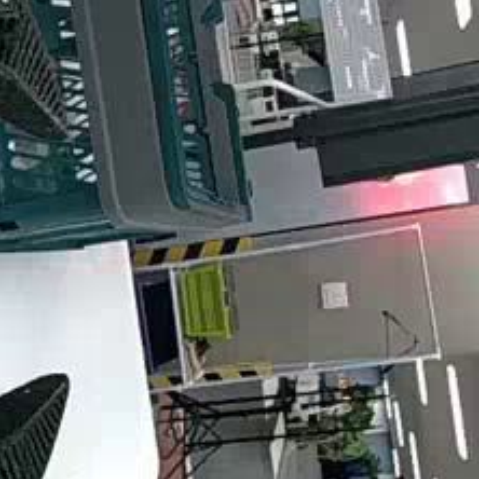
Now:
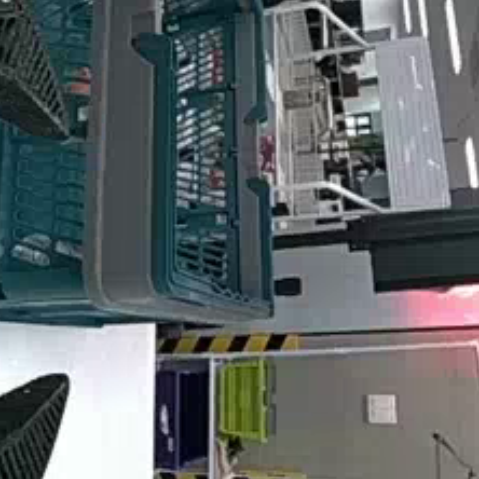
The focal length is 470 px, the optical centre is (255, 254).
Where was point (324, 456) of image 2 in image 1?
[286, 343]
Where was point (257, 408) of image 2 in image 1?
[220, 309]
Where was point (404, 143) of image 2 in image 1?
[344, 33]
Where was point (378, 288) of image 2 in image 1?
[327, 183]
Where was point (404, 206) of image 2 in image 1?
[347, 99]
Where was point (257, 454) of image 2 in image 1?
[225, 349]
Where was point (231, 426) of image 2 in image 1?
[197, 328]
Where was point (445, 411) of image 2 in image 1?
[391, 290]
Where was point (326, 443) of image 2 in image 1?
[287, 332]
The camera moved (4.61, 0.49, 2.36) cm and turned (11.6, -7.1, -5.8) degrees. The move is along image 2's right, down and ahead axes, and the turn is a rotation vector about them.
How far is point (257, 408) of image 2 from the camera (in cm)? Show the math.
Match in image 1: (220, 309)
Lens distortion: small
Corrected for the turn = (220, 309) rotated by (-11.6, 7.1, 5.8) degrees = (268, 408)
Disparity in x = 268 - 257 = 11 px
Pixels from centre = 268 - 255 = 13 px
Depth = (focal length × move right - pixels from centre × move ahead) / disparity = (470 × 4.61 - 13 × 2.36) / 11 = (2166.7 - 30.68) / 11 = 2136.02 / 11 = 194.2 cm
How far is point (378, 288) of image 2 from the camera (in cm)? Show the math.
Match in image 1: (327, 183)
Lens distortion: small
Corrected for the turn = (327, 183) rotated by (-11.6, 7.1, 5.8) degrees = (389, 289)
Disparity in x = 389 - 378 = 11 px
Pixels from centre = 389 - 255 = 134 px
Depth = (focal length × move right - pixels from centre × move ahead) / disparity = (470 × 4.61 - 134 × 2.36) / 11 = (2166.7 - 316.24) / 11 = 1850.46 / 11 = 168.2 cm
